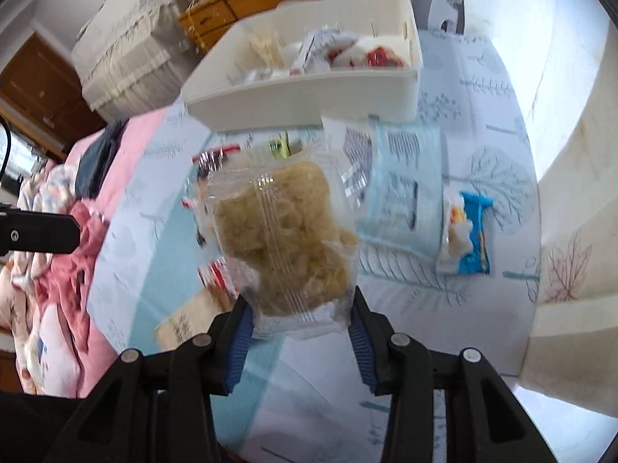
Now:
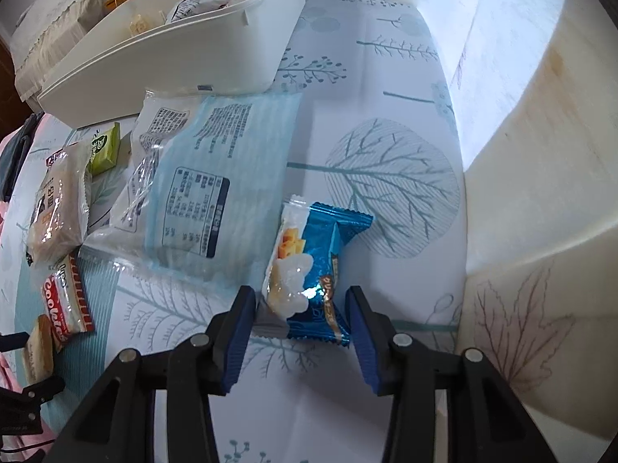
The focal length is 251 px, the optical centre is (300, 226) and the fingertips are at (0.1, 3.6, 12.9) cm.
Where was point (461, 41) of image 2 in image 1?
[533, 87]
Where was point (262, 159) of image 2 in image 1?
[431, 171]
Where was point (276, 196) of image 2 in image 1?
[440, 194]
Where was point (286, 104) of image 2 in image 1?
[433, 133]
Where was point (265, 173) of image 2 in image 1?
[434, 179]
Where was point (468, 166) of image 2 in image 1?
[539, 179]
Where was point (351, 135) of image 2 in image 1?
[472, 158]
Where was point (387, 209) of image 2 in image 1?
[498, 205]
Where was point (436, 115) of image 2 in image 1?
[519, 143]
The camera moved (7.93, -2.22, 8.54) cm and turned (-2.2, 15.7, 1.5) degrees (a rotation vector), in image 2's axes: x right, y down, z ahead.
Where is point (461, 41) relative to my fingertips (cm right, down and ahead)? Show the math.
In image 1: (533, 87)
Lens distortion: too large to triangulate
Depth by eye: about 14.1 cm
Right of the camera: about 14.3 cm
Down from the camera: about -16.4 cm
From the fingertips = (right, down, depth) - fingertips = (14.3, -16.4, 14.1) - (0.1, 3.6, 12.9) = (14.2, -20.0, 1.2) cm
If I closed now, would that point be between the fingertips? no
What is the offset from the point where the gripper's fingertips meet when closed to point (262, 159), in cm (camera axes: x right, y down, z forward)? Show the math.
In image 1: (431, 171)
Lens distortion: too large to triangulate
Depth by eye: about 13.6 cm
Right of the camera: about -2.1 cm
Down from the camera: about -3.8 cm
From the fingertips = (right, down, depth) - fingertips = (-2.1, -3.8, 13.6) - (0.1, 3.6, 12.9) = (-2.2, -7.4, 0.7) cm
If I closed now, would that point be between the fingertips? no
